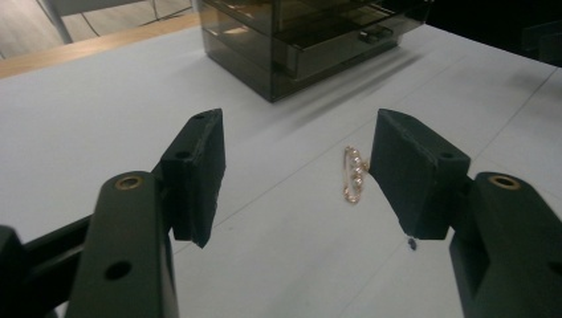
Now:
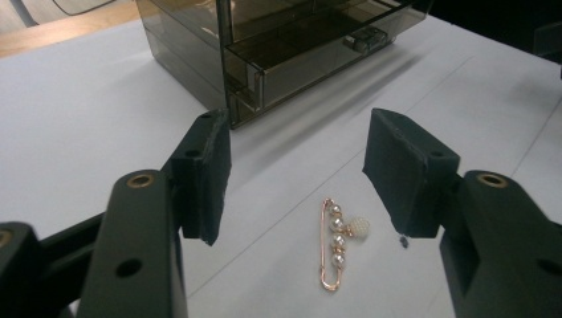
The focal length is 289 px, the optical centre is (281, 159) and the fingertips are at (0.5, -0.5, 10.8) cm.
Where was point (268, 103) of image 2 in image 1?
[303, 77]
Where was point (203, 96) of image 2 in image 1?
[249, 78]
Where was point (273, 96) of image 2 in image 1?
[306, 72]
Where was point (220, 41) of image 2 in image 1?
[271, 28]
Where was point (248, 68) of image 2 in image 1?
[288, 50]
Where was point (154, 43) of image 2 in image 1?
[208, 41]
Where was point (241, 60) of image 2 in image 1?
[284, 43]
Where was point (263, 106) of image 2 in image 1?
[298, 79]
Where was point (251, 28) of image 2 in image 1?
[291, 23]
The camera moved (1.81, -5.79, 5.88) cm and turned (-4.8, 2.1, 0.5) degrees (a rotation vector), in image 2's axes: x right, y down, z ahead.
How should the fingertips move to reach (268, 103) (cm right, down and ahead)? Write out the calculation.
In image 1: (303, 77)
Lens distortion: small
Corrected for the turn = (303, 77) rotated by (4.8, -2.1, -0.5) degrees = (292, 50)
Shift in y = 50 - 103 = -53 px
Pixels from centre = 50 - 159 = -109 px
Depth = (focal length · move down - pixels from centre · move ahead) / shift = (289 · (-5.79) - (-109) · 5.88) / (-53) = (-1673.31 - (-640.92)) / (-53) = -1032.39 / (-53) = 19.5 cm
Right of the camera = (x - centre x) · depth / focal length = (268 - 281) · 19.5 / 289 = -0.9 cm
Down from the camera = (y - centre y) · depth / focal length = (103 - 159) · 19.5 / 289 = -3.8 cm
Offset = (right, down, depth) - fingertips = (-0.9, -3.8, 19.5) - (0.5, -0.5, 10.8) = (-1.4, -3.3, 8.7) cm
Between the fingers? no
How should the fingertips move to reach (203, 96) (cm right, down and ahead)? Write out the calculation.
In image 1: (249, 78)
Lens distortion: small
Corrected for the turn = (249, 78) rotated by (4.8, -2.1, -0.5) degrees = (236, 51)
Shift in y = 51 - 96 = -45 px
Pixels from centre = 51 - 159 = -108 px
Depth = (focal length · move down - pixels from centre · move ahead) / shift = (289 · (-5.79) - (-108) · 5.88) / (-45) = (-1673.31 - (-635.04)) / (-45) = -1038.27 / (-45) = 23.1 cm
Right of the camera = (x - centre x) · depth / focal length = (203 - 281) · 23.1 / 289 = -6.2 cm
Down from the camera = (y - centre y) · depth / focal length = (96 - 159) · 23.1 / 289 = -5.0 cm
Offset = (right, down, depth) - fingertips = (-6.2, -5.0, 23.1) - (0.5, -0.5, 10.8) = (-6.7, -4.5, 12.3) cm
Between the fingers? no
